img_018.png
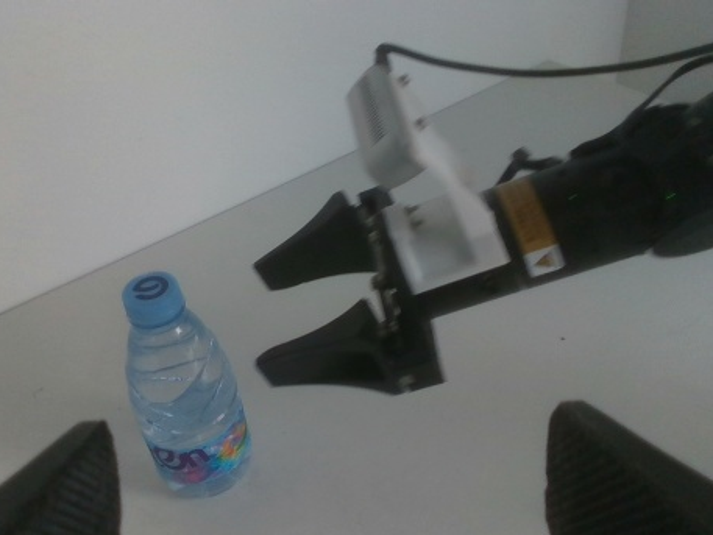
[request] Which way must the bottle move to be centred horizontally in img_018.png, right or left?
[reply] right
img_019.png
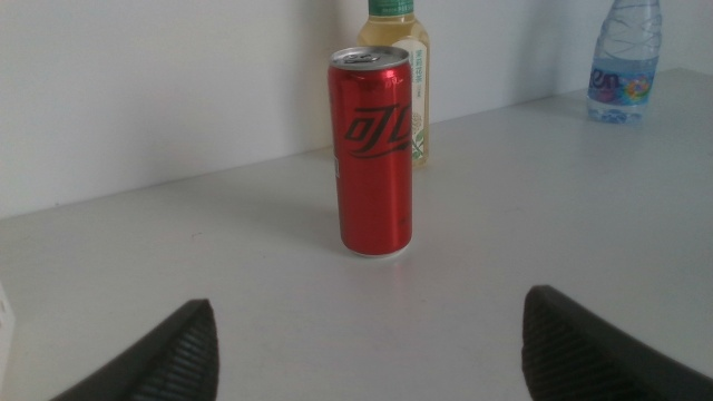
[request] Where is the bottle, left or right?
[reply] right
